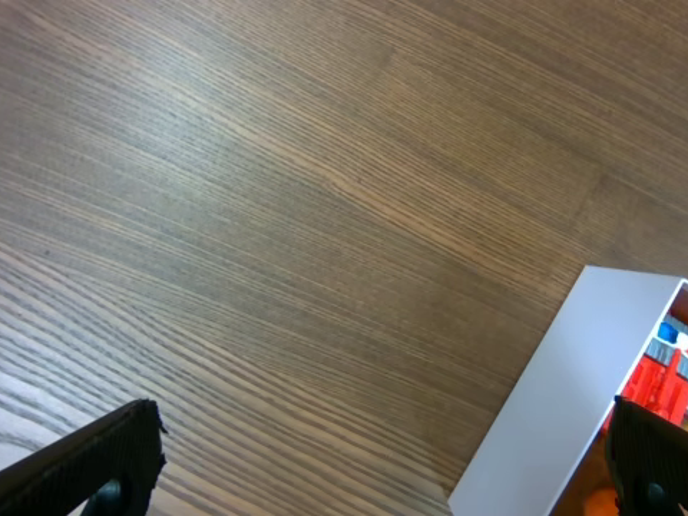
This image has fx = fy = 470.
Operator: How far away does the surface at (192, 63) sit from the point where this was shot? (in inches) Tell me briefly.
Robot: Relative to the camera, the surface at (192, 63) sits at a depth of 11.6in.
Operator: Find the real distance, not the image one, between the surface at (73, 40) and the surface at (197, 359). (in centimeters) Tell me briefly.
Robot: The distance from the surface at (73, 40) to the surface at (197, 359) is 20.7cm.
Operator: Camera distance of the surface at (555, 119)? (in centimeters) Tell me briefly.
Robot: Looking through the camera, the surface at (555, 119) is about 30.3cm away.
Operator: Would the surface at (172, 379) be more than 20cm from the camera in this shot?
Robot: Yes
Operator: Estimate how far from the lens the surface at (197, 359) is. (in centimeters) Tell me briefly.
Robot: Measured from the camera, the surface at (197, 359) is 30.4cm away.
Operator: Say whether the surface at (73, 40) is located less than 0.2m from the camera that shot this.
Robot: No
